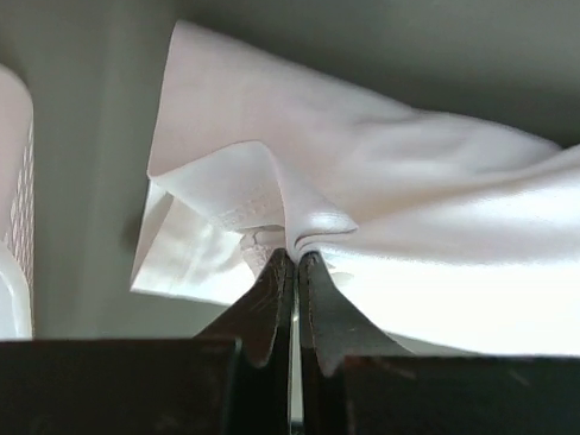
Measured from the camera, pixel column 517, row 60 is 183 mm away.
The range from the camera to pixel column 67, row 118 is 202 mm.
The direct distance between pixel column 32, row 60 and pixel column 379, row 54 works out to 138 mm.
